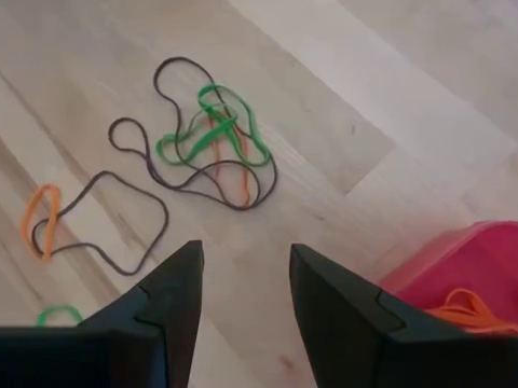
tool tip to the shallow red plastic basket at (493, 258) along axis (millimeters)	93
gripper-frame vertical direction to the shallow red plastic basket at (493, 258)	down
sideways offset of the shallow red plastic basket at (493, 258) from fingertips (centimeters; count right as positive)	16.2
